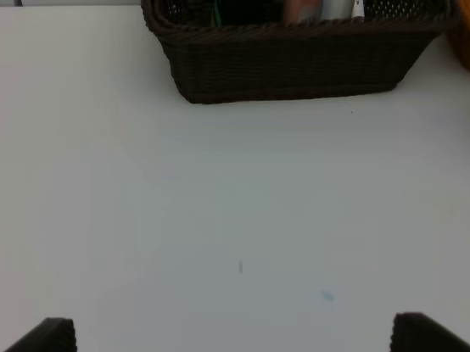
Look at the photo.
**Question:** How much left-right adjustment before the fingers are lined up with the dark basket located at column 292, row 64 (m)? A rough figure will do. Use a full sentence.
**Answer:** The lateral shift required before the jaws line up with the dark basket located at column 292, row 64 is 0.07 m right.

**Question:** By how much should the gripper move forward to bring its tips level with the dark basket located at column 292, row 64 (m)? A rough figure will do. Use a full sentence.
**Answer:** The remaining forward travel before the fingers are even with the dark basket located at column 292, row 64 is 0.40 m.

